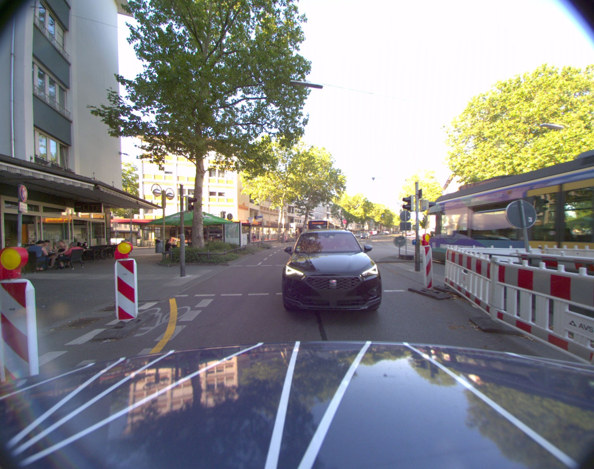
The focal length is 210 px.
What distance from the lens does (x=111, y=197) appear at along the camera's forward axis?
11204 mm

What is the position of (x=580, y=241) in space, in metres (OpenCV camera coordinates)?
(6.55, 0.15, 4.82)

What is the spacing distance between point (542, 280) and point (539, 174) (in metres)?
5.67

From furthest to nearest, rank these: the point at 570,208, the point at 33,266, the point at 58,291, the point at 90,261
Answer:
the point at 90,261 → the point at 33,266 → the point at 58,291 → the point at 570,208

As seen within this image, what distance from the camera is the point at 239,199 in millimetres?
32876

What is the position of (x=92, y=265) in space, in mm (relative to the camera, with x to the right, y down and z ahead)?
(-10762, 1635, 11076)

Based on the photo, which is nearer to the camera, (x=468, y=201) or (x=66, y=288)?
(x=66, y=288)

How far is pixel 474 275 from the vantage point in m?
3.82

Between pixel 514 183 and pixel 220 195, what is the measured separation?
123 feet

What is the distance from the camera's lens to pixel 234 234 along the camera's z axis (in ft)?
54.3

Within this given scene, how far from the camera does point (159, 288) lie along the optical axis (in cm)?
661

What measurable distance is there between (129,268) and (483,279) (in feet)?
42.9

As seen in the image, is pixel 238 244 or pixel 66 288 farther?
pixel 238 244

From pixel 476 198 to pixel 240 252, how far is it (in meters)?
13.2

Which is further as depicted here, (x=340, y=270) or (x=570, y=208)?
(x=570, y=208)

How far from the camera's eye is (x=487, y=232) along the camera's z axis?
23.7ft

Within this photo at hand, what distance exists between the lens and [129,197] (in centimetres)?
1134

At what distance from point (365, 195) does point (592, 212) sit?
3004 inches

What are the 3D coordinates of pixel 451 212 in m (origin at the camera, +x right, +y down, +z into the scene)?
(6.57, -0.94, 8.88)

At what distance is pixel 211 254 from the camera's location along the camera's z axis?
10.9m

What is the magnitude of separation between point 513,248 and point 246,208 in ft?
108

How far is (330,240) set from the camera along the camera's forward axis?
5.08 metres

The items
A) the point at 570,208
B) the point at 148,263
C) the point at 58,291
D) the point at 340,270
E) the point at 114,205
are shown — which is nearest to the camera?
the point at 340,270
